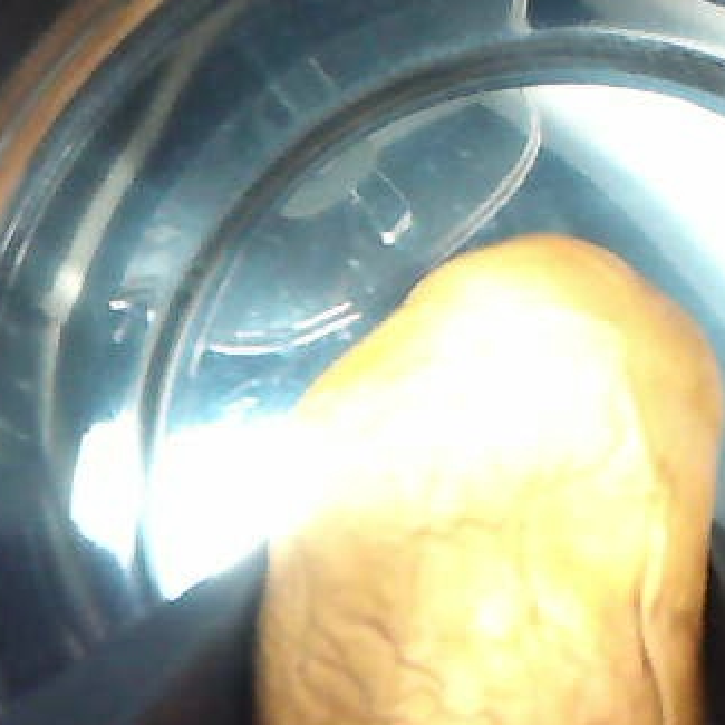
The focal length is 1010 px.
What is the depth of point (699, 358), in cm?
10.7
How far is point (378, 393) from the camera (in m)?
0.097
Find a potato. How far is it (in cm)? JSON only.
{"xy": [482, 621], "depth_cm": 8.8}
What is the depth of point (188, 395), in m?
0.161
